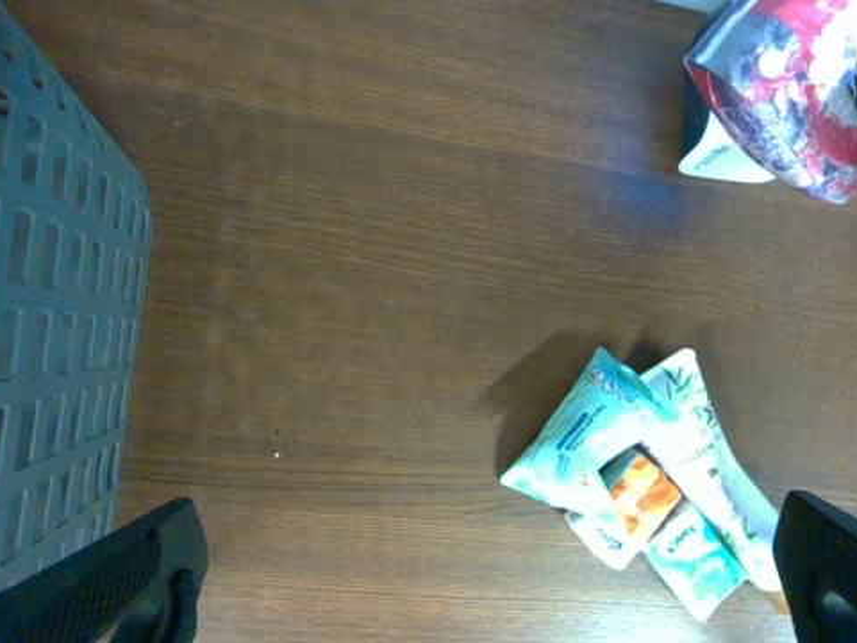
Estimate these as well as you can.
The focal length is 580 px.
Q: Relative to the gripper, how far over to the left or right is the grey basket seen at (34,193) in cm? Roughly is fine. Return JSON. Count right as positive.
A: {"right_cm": -18}
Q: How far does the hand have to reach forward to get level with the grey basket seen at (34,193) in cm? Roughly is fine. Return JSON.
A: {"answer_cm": 15}
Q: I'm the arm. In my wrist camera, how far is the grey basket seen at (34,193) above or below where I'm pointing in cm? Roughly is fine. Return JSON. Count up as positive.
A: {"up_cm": 2}
